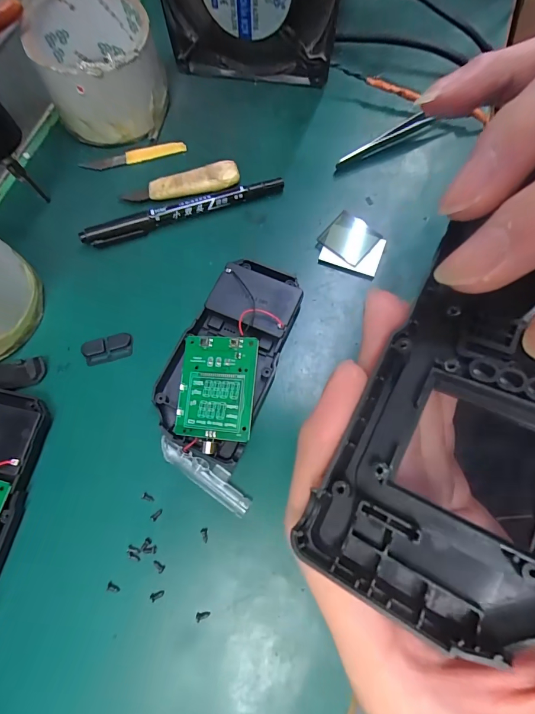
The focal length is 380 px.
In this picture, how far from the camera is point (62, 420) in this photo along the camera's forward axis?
21.7 centimetres

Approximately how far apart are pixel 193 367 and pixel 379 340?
0.129 m

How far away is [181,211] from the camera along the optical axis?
0.250m

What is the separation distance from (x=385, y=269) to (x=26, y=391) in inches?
9.18

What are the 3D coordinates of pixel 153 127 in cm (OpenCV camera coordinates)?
(-8.4, -16.8, 27.6)

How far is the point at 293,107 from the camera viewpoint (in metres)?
0.294

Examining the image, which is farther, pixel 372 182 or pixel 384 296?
pixel 372 182

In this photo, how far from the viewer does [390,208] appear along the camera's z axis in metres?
0.257

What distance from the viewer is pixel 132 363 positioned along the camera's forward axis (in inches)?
9.06

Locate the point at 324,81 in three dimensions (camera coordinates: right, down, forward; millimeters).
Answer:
(43, -209, 286)

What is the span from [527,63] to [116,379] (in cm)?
22.7

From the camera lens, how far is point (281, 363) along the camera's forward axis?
22.7 cm

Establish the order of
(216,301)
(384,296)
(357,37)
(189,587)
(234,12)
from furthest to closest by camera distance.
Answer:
(357,37) > (234,12) > (216,301) > (189,587) > (384,296)

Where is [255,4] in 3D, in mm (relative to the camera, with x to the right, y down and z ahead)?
(-8, -231, 246)

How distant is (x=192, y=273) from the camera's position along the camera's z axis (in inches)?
9.68

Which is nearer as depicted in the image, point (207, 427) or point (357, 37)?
point (207, 427)

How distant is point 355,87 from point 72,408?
30.3cm

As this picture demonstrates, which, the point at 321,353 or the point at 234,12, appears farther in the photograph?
the point at 234,12

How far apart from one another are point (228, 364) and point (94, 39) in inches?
10.68

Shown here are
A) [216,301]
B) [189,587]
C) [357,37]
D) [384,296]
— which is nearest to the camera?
[384,296]

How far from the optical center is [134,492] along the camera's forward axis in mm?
205

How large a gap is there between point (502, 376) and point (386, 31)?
0.317m

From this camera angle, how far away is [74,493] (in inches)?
8.02
